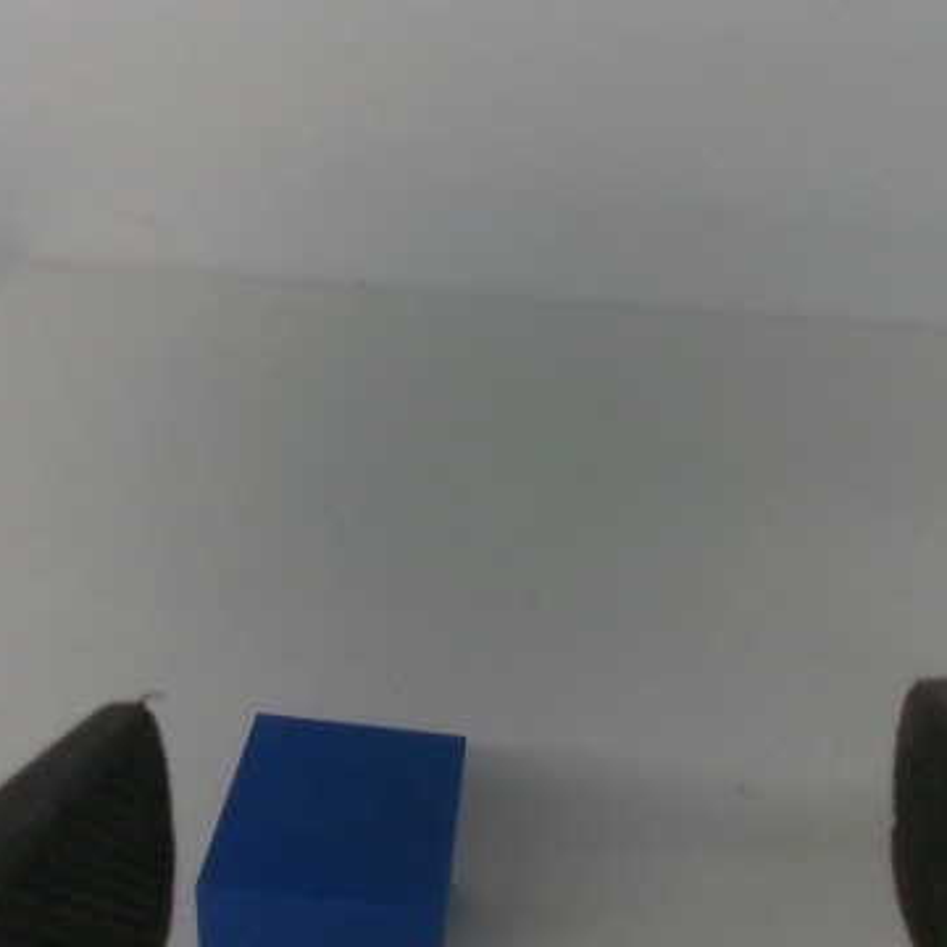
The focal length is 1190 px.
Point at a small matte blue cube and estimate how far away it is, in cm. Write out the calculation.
Position in the image: (338, 829)
Opposite edges: (217, 828), (452, 853)
Size in the image = sqrt((452 - 217)^2 + (853 - 828)^2) = 236 px
Physical size ≈ 5.1 cm
Depth = focal length * physical size / size in the image = 1190 * 5.1 / 236 = 25.7 cm
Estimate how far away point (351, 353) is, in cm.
55.8
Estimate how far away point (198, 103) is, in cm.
57.4
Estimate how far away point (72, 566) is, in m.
0.41
